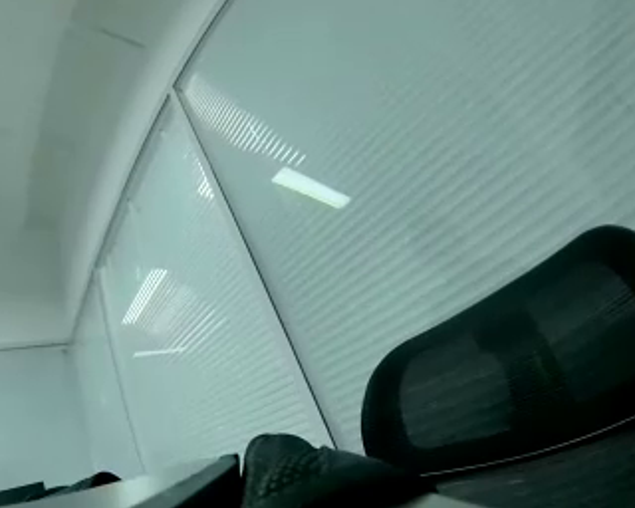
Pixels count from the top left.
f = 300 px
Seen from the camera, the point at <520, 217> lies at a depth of 17 in.
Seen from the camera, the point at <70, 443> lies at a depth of 62 in.
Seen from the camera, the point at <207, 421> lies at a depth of 31 in.
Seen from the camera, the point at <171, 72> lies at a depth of 45 in.
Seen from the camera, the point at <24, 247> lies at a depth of 92 in.
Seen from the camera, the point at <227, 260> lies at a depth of 32 in.
